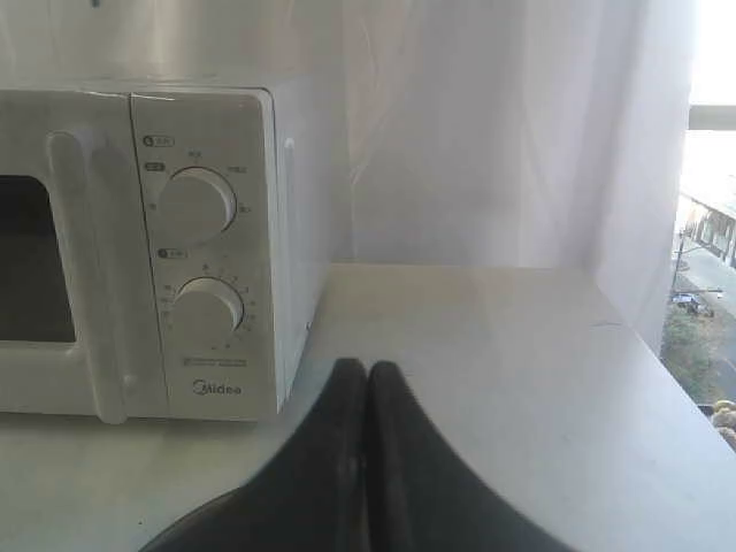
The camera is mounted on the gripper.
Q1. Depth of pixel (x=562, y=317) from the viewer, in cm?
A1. ~61.9 cm

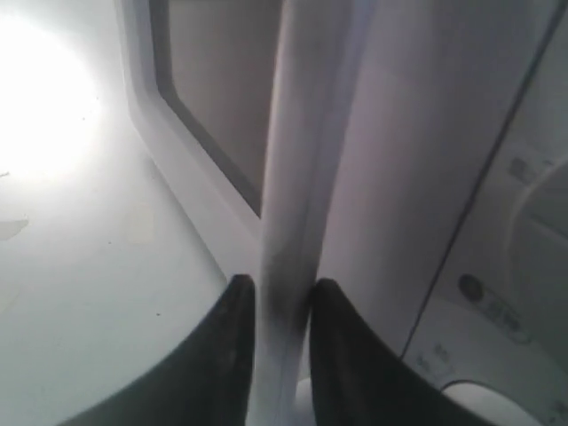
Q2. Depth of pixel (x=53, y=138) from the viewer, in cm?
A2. ~42.6 cm

